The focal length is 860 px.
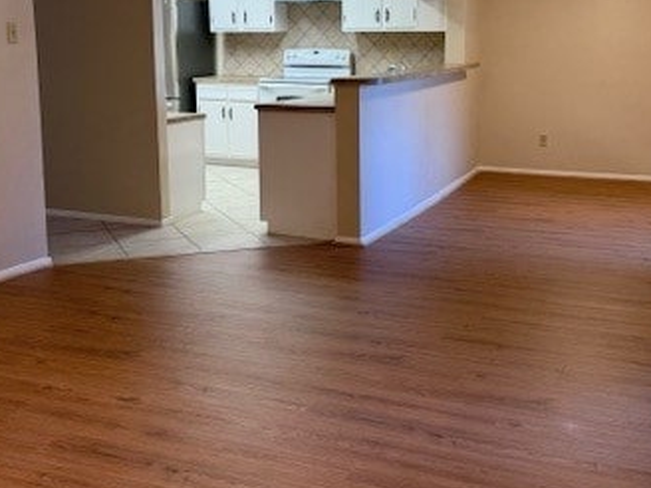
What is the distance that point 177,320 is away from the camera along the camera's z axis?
13.7 ft

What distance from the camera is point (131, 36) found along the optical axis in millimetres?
5795

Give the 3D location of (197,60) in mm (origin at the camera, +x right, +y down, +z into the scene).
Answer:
(-1327, -1904, 8817)

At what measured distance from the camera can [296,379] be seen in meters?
3.50

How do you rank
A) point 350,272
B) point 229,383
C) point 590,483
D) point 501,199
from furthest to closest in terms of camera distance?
point 501,199 > point 350,272 > point 229,383 > point 590,483

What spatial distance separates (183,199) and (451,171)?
2399mm

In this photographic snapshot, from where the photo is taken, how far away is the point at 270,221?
5.85 metres

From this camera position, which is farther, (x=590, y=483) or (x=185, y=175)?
(x=185, y=175)

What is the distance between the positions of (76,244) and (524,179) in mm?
4203

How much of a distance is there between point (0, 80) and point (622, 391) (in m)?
3.48

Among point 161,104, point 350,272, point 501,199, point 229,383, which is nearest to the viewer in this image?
point 229,383

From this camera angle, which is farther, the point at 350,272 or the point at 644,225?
the point at 644,225

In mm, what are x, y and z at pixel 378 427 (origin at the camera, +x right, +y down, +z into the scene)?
(184, 639, 3094)

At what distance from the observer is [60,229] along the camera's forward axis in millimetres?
6085

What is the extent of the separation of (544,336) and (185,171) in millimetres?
3268

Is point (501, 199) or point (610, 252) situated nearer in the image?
point (610, 252)

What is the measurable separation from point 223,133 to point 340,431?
5.98 m

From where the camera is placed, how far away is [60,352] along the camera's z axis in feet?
12.5

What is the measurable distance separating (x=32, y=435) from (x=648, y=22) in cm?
638

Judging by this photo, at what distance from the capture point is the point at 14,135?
15.7 feet

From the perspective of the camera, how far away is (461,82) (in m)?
7.48

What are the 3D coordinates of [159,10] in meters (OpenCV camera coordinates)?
(-1.13, -1.59, 5.76)

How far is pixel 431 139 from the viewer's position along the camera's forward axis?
22.2 feet
